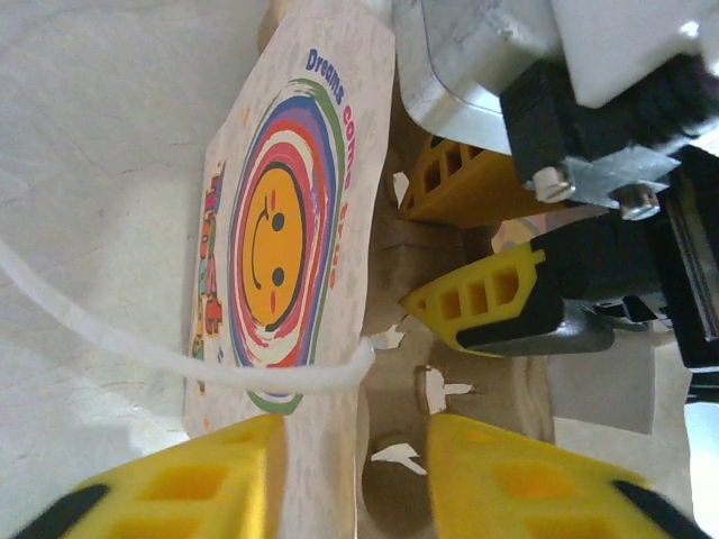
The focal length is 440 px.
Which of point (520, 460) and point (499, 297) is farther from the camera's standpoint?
point (499, 297)

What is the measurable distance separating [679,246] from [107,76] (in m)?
0.36

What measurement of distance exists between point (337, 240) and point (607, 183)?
2.92 inches

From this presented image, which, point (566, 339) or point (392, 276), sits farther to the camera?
point (392, 276)

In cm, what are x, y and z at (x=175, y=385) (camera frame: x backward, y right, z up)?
(-31.5, -12.7, -8.2)

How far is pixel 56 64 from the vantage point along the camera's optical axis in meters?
0.30

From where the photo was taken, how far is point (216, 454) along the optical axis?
0.07 metres

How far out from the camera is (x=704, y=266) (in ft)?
0.30

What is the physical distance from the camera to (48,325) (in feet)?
0.93

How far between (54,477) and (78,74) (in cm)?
27.1

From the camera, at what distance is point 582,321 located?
114 mm

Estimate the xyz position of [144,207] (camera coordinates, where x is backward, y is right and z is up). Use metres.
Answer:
(-0.317, -0.151, 0.046)

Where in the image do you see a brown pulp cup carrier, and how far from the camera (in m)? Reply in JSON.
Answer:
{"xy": [472, 393], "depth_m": 0.179}

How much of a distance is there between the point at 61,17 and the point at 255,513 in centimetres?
37.0

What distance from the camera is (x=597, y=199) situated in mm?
68

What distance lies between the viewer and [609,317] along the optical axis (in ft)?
0.41

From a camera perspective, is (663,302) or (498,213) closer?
(663,302)

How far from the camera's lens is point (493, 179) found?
0.14 m
